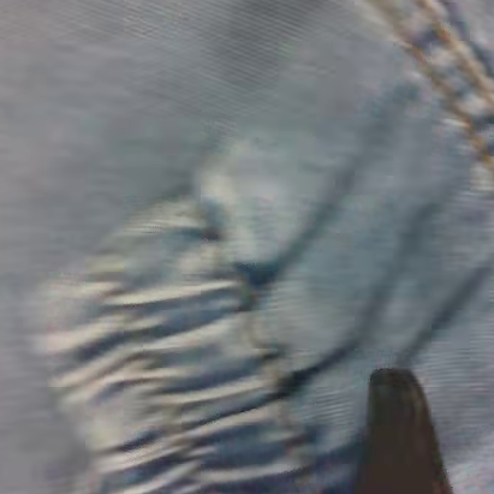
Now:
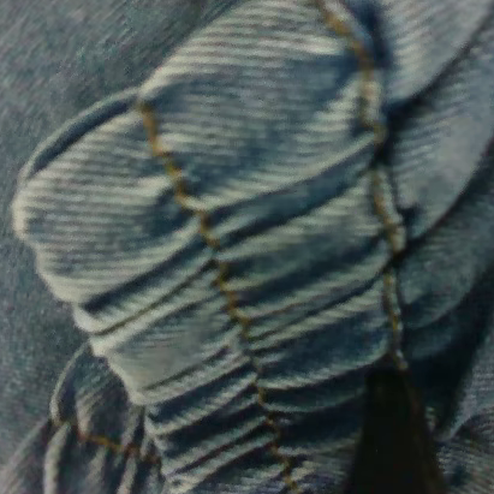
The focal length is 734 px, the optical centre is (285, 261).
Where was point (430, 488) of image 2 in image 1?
on the gripper
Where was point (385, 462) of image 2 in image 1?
on the gripper
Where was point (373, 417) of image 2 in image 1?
on the gripper
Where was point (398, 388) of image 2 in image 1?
on the gripper
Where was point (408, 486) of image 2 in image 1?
on the gripper
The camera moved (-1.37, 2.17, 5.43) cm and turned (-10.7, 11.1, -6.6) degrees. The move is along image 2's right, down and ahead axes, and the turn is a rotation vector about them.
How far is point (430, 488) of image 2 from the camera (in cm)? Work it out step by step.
In image 1: it moves with the camera, so can't triangulate
Estimated depth ≈ 9.0 cm
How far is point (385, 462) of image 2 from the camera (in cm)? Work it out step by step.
In image 1: it moves with the camera, so can't triangulate
Estimated depth ≈ 9.6 cm
